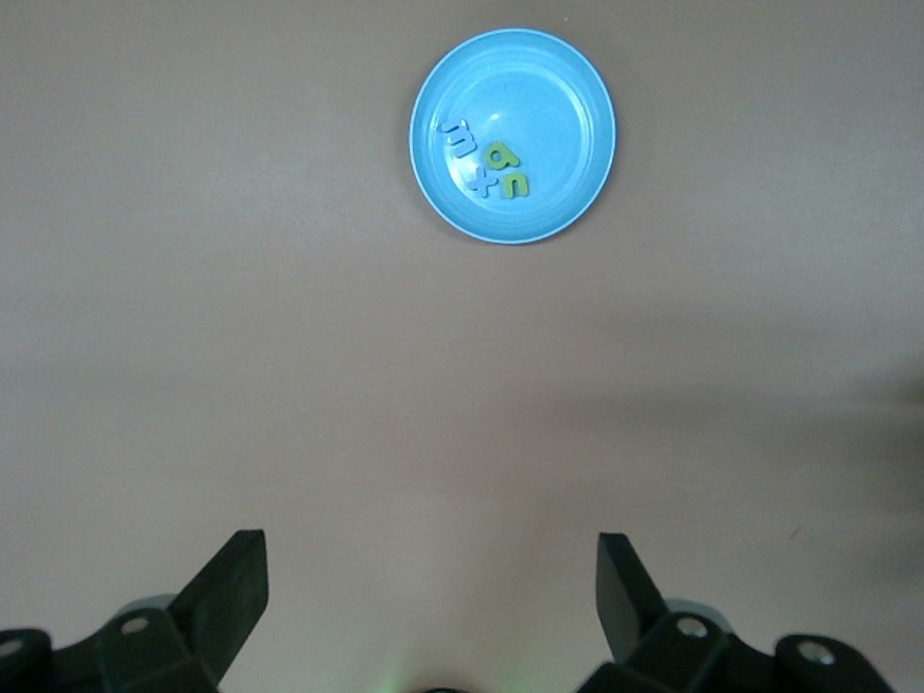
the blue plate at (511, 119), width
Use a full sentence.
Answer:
For the blue plate at (511, 119), the width is 200 millimeters.
